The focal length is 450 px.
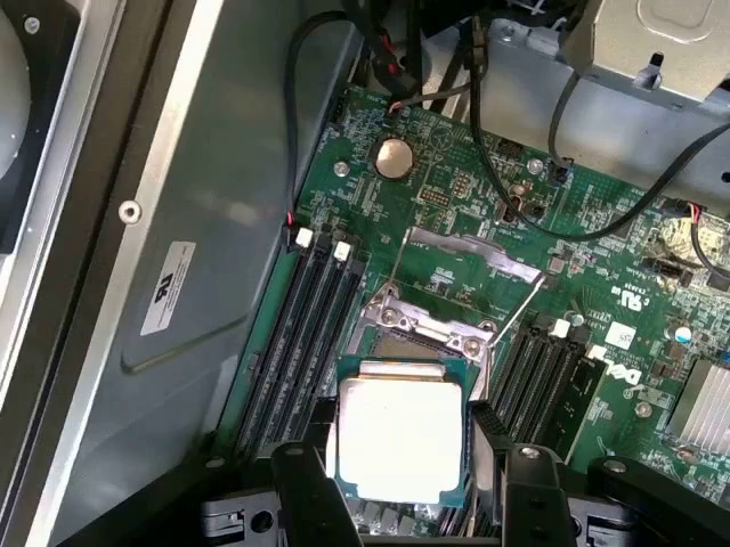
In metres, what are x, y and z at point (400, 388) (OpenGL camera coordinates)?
(0.011, -0.034, -0.139)

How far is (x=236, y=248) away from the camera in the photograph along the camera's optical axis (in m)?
0.185

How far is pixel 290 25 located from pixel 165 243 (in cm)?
8.6

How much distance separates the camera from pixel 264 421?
248 millimetres

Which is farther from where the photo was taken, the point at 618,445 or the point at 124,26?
the point at 618,445

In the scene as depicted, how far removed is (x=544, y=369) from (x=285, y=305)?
5.57 inches

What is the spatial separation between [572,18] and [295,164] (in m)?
0.127

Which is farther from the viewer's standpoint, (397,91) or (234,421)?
(234,421)

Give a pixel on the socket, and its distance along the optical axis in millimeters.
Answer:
(428, 329), 232 millimeters

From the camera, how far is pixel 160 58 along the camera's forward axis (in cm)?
9.0

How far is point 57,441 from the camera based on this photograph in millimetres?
97

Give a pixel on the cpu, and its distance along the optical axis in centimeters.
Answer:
(399, 440), 13.8 centimeters

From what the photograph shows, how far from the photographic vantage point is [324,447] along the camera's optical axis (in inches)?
4.55

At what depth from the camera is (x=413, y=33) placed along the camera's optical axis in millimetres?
235

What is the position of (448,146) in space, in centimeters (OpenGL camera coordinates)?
(4.4, 6.9, -23.4)

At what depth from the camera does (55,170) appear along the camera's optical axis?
0.276m

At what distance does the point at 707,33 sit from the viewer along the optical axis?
0.146m

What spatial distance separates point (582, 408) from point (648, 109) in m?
0.163
